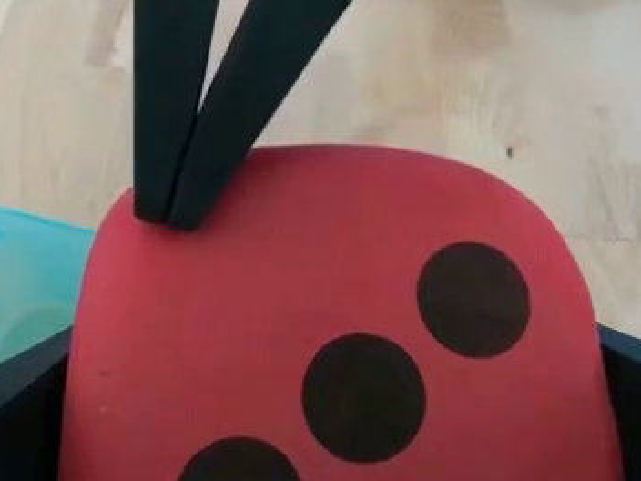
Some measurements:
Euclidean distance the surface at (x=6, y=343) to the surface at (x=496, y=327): 208 millimetres.
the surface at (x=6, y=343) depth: 230 millimetres.
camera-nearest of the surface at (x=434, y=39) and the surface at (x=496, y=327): The surface at (x=496, y=327).
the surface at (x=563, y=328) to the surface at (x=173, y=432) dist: 60 millimetres.
